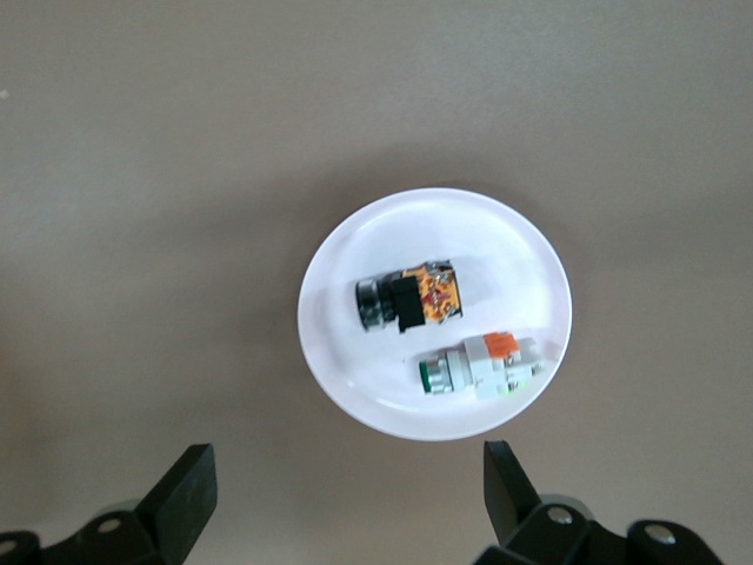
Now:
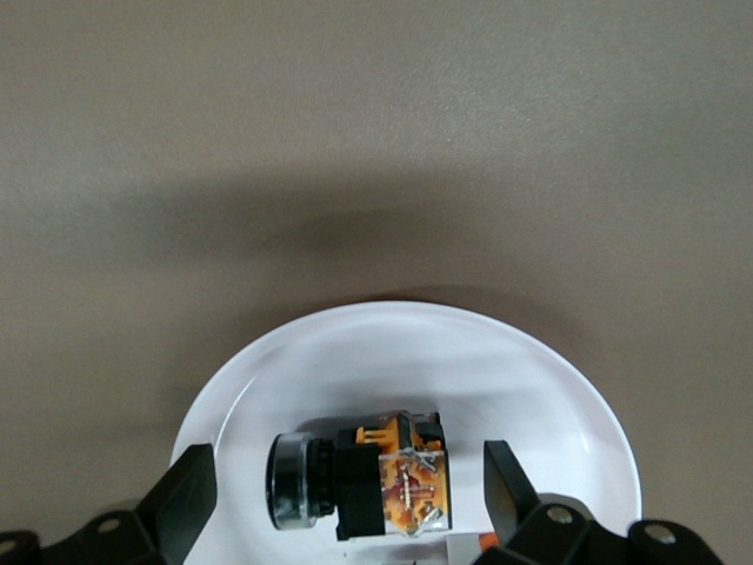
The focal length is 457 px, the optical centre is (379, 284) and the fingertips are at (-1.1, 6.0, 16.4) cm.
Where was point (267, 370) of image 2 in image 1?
[344, 249]
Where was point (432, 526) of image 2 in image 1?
[451, 316]
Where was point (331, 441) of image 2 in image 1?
[388, 279]
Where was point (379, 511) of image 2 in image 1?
[420, 311]
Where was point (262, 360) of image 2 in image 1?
[341, 242]
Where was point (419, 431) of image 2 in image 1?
[438, 265]
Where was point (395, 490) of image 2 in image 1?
[428, 297]
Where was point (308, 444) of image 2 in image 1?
[376, 283]
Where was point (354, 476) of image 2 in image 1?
[404, 291]
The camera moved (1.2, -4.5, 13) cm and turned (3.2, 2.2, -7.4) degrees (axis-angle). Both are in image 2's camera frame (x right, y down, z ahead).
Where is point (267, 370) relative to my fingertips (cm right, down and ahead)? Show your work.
Same point in image 1: (344, 249)
Lens distortion: small
Corrected for the turn = (344, 249) rotated by (-3.2, -2.2, 7.4) degrees = (330, 269)
Shift in y = 269 - 370 = -101 px
Pixels from centre = 269 - 284 = -15 px
Depth = (focal length · move down - pixels from centre · move ahead) / shift = (457 · (-4.5) - (-15) · 13) / (-101) = (-2056.5 - (-195)) / (-101) = -1861.5 / (-101) = 18.4 cm
Right of the camera = (x - centre x) · depth / focal length = (267 - 379) · 18.4 / 457 = -4.5 cm
Down from the camera = (y - centre y) · depth / focal length = (370 - 284) · 18.4 / 457 = 3.5 cm
From the fingertips = (right, down, depth) - fingertips = (-4.5, 3.5, 18.4) - (-1.1, 6.0, 16.4) = (-3.4, -2.5, 2.0) cm
Would the fingertips close on that exact spot? no
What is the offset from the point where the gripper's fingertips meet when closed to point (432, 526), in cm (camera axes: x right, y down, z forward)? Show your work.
Same point in image 1: (451, 316)
Lens distortion: small
Corrected for the turn = (451, 316) rotated by (-3.2, -2.2, 7.4) degrees = (427, 349)
Shift in y = 349 - 526 = -177 px
Pixels from centre = 349 - 284 = 65 px
Depth = (focal length · move down - pixels from centre · move ahead) / shift = (457 · (-4.5) - 65 · 13) / (-177) = (-2056.5 - 845) / (-177) = -2901.5 / (-177) = 16.4 cm
Right of the camera = (x - centre x) · depth / focal length = (432 - 379) · 16.4 / 457 = 1.9 cm
Down from the camera = (y - centre y) · depth / focal length = (526 - 284) · 16.4 / 457 = 8.7 cm
From the fingertips = (right, down, depth) - fingertips = (1.9, 8.7, 16.4) - (-1.1, 6.0, 16.4) = (3.0, 2.7, 0.0) cm
Would the fingertips close on that exact spot? no
